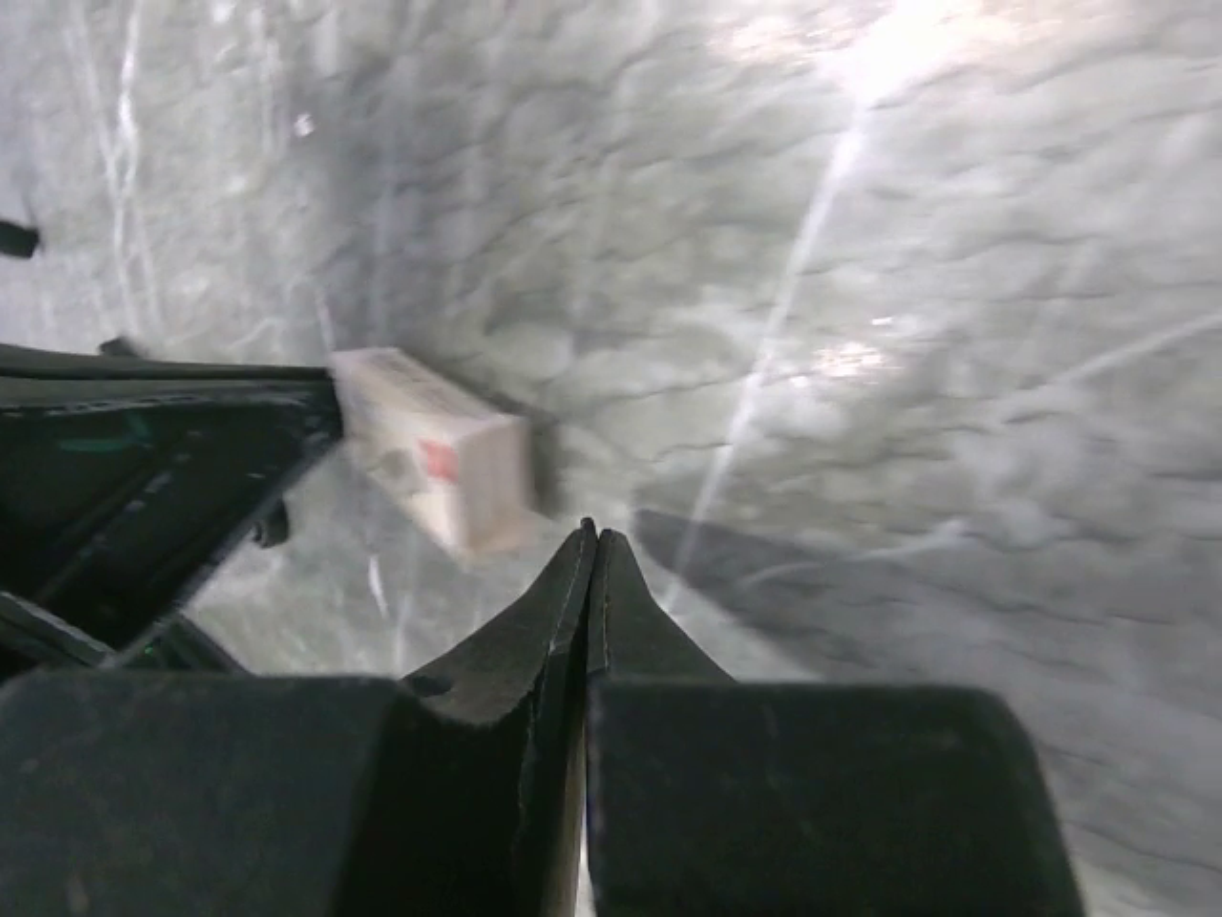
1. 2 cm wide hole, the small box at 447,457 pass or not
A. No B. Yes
A
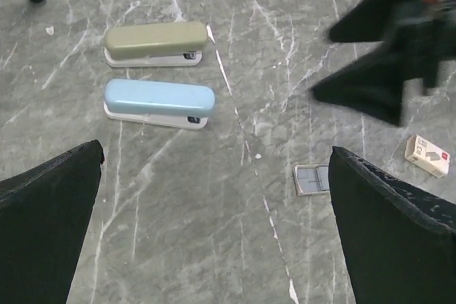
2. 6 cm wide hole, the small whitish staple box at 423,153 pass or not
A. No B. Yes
B
